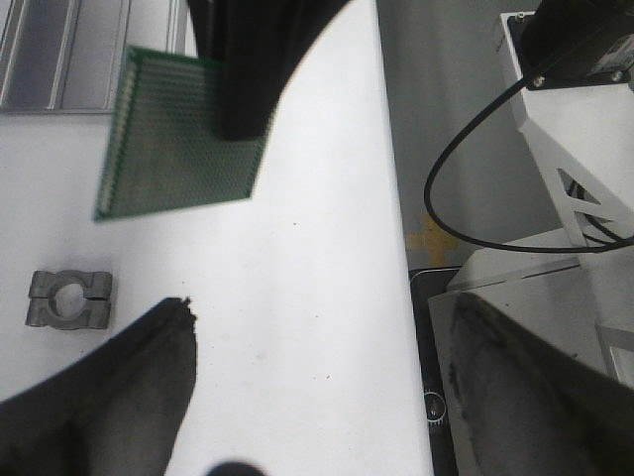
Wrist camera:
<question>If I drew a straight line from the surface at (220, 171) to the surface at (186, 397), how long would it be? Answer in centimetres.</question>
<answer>11 cm</answer>
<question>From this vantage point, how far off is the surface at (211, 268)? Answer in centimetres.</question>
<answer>36 cm</answer>
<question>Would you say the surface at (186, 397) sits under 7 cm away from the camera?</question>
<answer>no</answer>
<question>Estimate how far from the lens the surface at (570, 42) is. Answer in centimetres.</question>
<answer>39 cm</answer>
